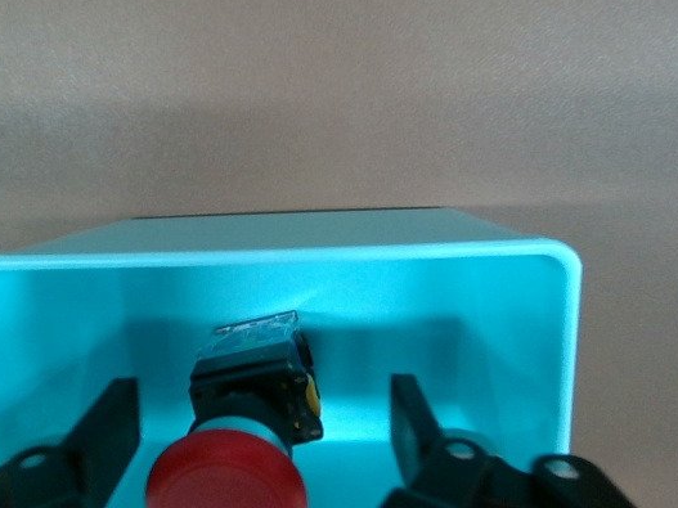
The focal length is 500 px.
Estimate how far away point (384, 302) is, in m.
0.184
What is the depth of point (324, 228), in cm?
14.2
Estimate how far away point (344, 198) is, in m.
0.178
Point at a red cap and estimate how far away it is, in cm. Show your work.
Position in the image: (218, 468)
Edge pixels: (152, 468), (296, 468)
Span in pixels = 296 - 152 = 144 px
Real span: about 3.3 cm
Distance = focal length * real span / span in pixels = 500 * 3.3 / 144 = 11.5 cm
